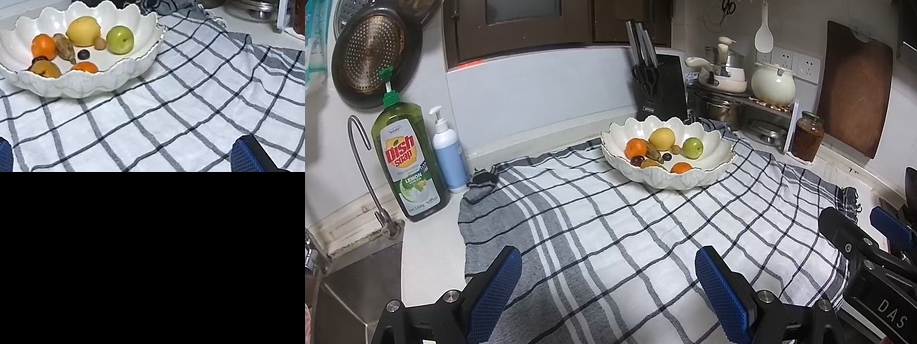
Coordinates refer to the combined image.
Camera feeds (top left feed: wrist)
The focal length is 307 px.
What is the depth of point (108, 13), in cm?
60.3
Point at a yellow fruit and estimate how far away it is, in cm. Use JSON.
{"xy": [83, 31], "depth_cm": 55.3}
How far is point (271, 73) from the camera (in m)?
0.464
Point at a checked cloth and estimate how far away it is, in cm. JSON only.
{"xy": [117, 159], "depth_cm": 33.2}
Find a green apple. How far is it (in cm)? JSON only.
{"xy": [120, 39], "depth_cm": 52.1}
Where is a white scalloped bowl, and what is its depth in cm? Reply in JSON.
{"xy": [18, 37], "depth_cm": 54.4}
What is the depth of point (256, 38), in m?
0.593
